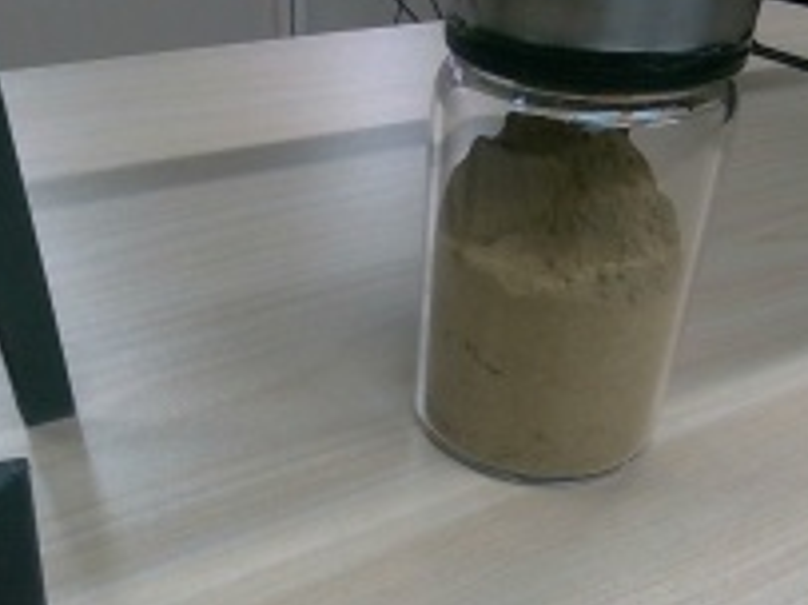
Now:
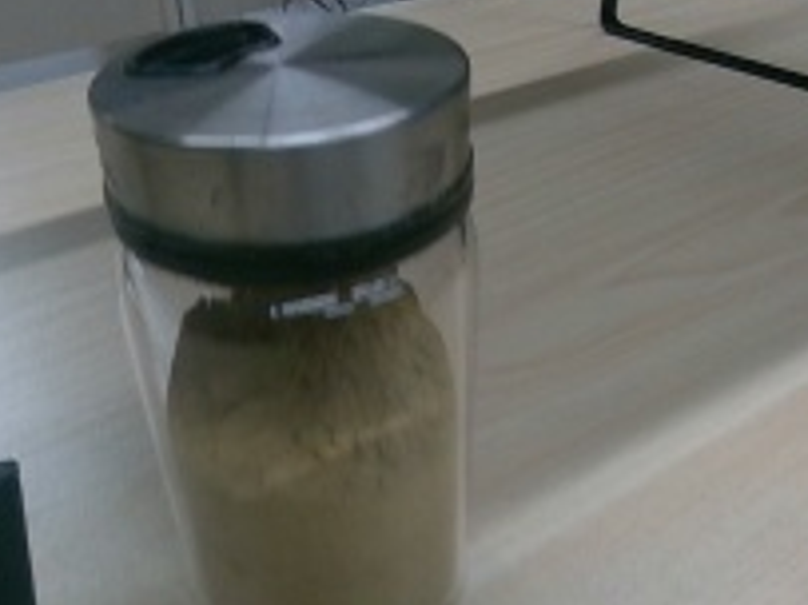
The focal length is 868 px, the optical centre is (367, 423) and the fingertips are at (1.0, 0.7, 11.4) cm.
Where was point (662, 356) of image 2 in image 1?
out of view
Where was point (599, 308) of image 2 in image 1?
[749, 255]
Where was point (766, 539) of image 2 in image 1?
out of view
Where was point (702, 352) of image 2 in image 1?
out of view
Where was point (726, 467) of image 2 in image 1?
out of view
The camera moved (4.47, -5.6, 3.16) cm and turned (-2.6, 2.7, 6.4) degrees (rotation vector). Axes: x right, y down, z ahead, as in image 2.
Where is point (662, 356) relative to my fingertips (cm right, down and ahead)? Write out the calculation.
Match in image 1: out of view, so can't triangulate
Estimated depth ≈ 28.7 cm
Right of the camera = (x - centre x) * depth / focal length = (662 - 367) * 28.7 / 868 = 9.8 cm
Down from the camera = (y - centre y) * depth / focal length = (356 - 423) * 28.7 / 868 = -2.2 cm
Offset = (right, down, depth) - fingertips = (9.8, -2.2, 28.7) - (1.0, 0.7, 11.4) = (8.8, -2.9, 17.3) cm
Would the fingertips close on that exact spot? no
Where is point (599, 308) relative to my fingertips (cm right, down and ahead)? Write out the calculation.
Match in image 1: (749, 255)
Lens distortion: small
With the camera's turn undone = (749, 255) rotated by (2.6, -2.7, -6.4) degrees = (682, 178)
Shift in y = 178 - 308 = -130 px
Pixels from centre = 178 - 423 = -245 px
Depth = (focal length * move down - pixels from centre * move ahead) / shift = (868 * (-5.6) - (-245) * 3.16) / (-130) = (-4860.8 - (-774.2)) / (-130) = -4086.6 / (-130) = 31.4 cm
Right of the camera = (x - centre x) * depth / focal length = (599 - 367) * 31.4 / 868 = 8.4 cm
Down from the camera = (y - centre y) * depth / focal length = (308 - 423) * 31.4 / 868 = -4.2 cm
Offset = (right, down, depth) - fingertips = (8.4, -4.2, 31.4) - (1.0, 0.7, 11.4) = (7.4, -4.9, 20.0) cm
Would the fingertips close on that exact spot? no
